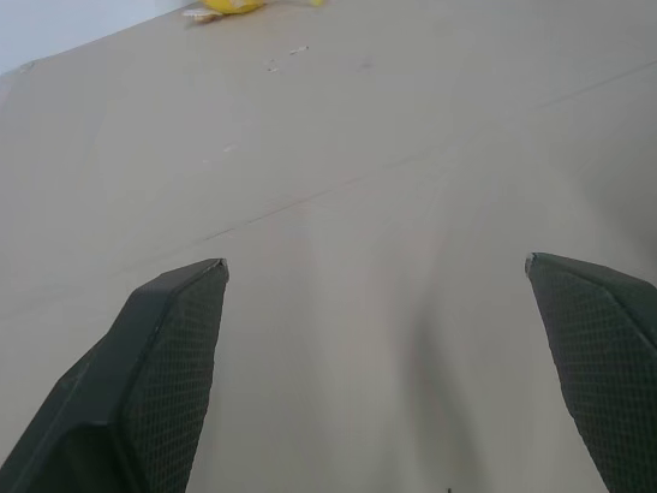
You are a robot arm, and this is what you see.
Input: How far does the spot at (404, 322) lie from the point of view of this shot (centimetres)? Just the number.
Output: 17.5
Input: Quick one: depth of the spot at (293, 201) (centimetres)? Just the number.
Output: 24.4
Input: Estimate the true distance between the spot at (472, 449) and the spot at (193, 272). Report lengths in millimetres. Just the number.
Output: 99
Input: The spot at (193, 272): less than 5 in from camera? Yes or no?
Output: yes
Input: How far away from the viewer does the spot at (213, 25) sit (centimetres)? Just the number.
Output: 47.4
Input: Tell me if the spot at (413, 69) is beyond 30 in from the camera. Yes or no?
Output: no
